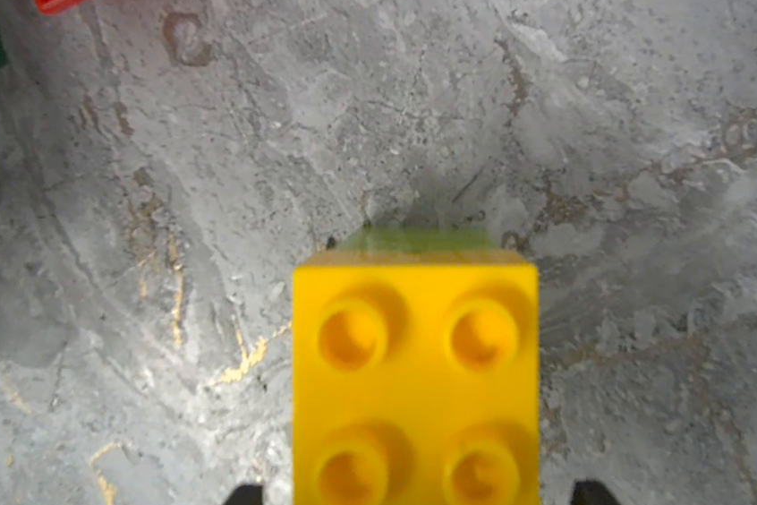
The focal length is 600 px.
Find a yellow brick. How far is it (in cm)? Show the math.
Pixel: (417, 329)
Edge pixels: (295, 487), (538, 487)
Apparent size = 538 - 295 = 243 px
True size ~ 3.1 cm
Distance = focal length * true size / apparent size = 600 * 3.1 / 243 = 7.7 cm
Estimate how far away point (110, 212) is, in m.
0.15
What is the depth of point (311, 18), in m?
0.15
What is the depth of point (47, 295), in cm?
14.8
